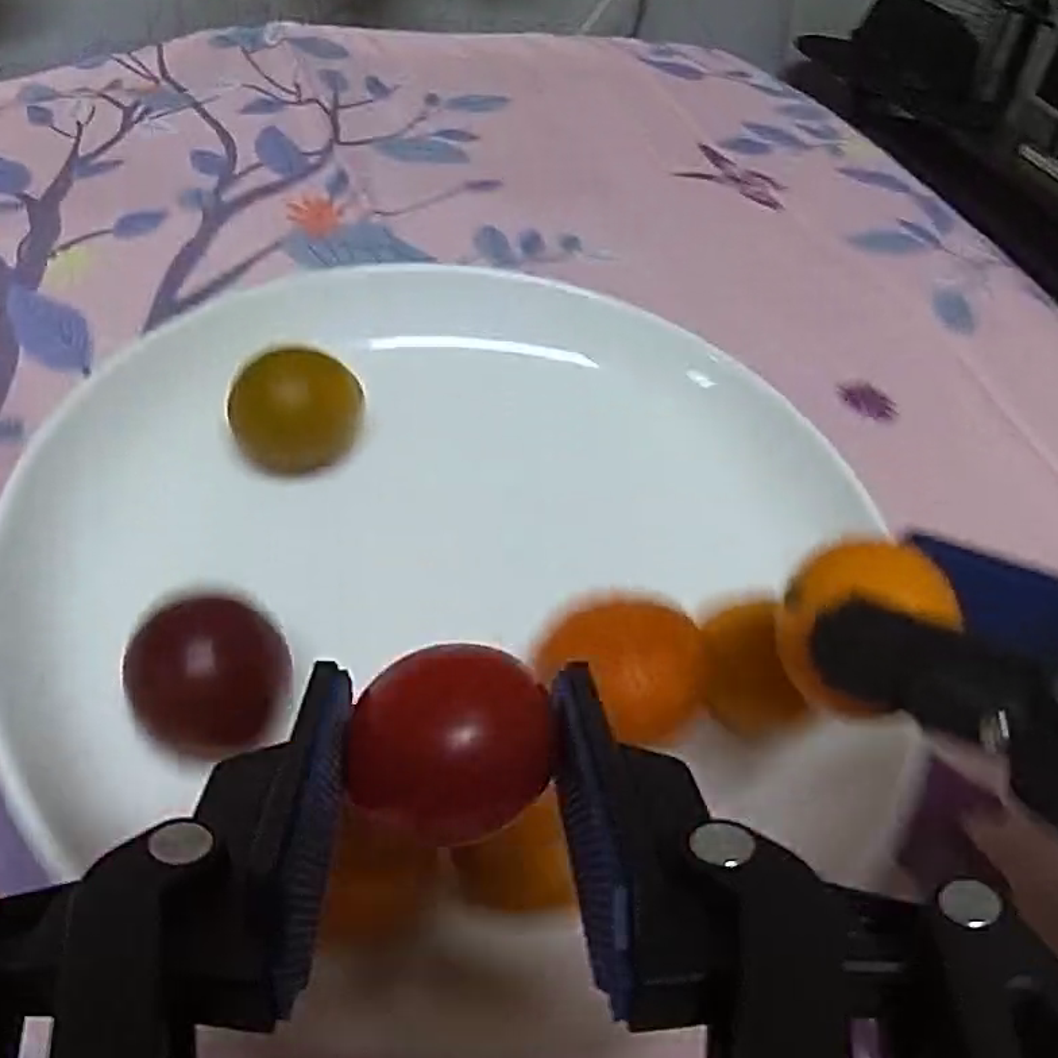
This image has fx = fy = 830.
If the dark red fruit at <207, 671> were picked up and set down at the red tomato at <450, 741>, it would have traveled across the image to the right.
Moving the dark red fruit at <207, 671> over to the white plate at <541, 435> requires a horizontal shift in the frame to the right.
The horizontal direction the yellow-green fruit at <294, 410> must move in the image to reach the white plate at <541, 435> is right.
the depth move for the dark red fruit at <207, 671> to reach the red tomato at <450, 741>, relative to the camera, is closer
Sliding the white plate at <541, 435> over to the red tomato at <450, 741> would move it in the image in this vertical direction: down.
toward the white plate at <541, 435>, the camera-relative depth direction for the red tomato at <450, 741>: farther
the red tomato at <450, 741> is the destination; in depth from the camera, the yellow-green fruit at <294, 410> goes closer
